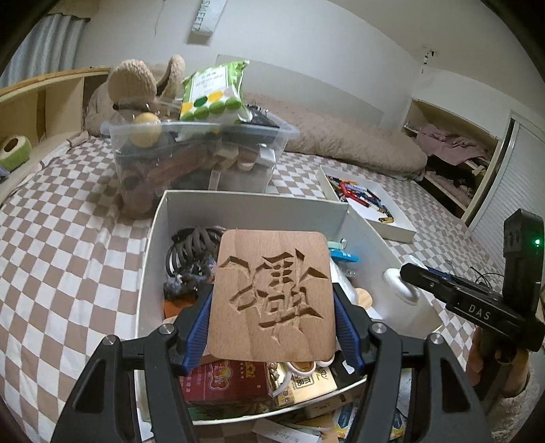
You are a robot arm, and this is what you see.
The width across the wooden plaque located at <273, 293> works out to 6.2 cm.
Of the white bottle located at <400, 285> and the wooden plaque located at <273, 293>, nearest the camera position is the wooden plaque.
The range from the camera to the open white box located at <245, 204> is 29.7 cm.
